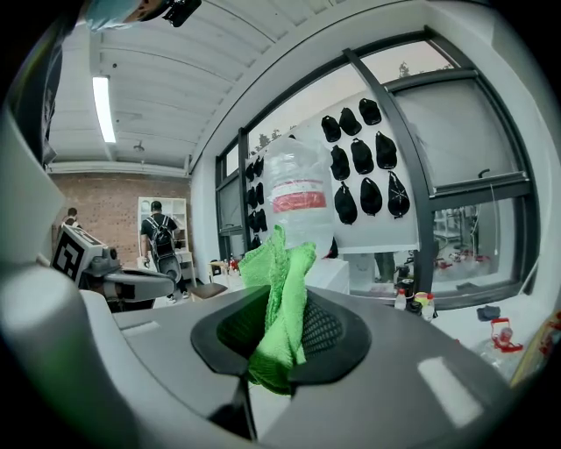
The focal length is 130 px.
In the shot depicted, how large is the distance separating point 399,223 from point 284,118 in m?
1.543

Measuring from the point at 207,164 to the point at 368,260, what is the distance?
9.814 ft

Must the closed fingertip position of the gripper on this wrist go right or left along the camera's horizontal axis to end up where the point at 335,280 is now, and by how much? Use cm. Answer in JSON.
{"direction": "right", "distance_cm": 17.7}

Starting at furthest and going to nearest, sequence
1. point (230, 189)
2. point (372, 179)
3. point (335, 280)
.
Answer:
point (230, 189) → point (372, 179) → point (335, 280)

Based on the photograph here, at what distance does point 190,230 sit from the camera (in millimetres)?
2750

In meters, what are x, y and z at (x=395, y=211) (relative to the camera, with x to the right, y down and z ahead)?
(0.693, -0.058, 0.659)

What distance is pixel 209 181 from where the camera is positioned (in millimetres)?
2364

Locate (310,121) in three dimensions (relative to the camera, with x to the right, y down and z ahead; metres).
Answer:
(0.276, -0.951, 1.073)

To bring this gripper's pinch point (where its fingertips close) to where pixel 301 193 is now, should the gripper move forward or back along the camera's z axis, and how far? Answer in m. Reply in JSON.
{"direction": "forward", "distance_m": 0.322}

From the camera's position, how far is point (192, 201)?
9.042 ft

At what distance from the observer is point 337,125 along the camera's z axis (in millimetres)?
882

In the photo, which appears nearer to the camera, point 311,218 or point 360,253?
point 311,218

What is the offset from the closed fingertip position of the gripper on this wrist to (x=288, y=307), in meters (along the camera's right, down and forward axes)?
(0.012, 0.005, -0.027)

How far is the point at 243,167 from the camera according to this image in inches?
68.23

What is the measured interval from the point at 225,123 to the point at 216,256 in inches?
88.43

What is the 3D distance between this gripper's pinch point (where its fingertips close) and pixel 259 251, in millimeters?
30

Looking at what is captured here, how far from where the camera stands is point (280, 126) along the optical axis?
1.360 meters

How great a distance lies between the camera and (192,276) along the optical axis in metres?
2.126

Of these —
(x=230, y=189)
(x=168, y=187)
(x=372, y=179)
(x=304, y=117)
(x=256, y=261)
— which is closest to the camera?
(x=256, y=261)

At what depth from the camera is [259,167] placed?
1541mm

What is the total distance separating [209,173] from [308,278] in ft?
9.042

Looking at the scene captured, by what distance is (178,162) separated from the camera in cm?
272.8

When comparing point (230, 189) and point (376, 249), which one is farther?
point (230, 189)

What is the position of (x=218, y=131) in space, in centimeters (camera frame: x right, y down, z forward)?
(-103.9, -147.6, 182.6)

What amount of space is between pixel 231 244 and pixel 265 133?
72.05 inches

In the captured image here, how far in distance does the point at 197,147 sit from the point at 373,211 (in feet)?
10.840

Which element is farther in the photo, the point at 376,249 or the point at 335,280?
the point at 376,249
